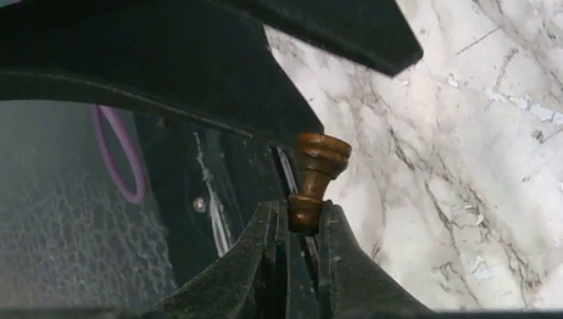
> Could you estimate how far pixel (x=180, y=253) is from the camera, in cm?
43.8
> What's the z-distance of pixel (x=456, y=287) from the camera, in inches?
12.1
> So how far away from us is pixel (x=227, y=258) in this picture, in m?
0.102
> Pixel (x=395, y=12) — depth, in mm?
120
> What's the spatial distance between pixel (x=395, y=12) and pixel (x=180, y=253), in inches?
13.9
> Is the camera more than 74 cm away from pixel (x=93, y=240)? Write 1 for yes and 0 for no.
0
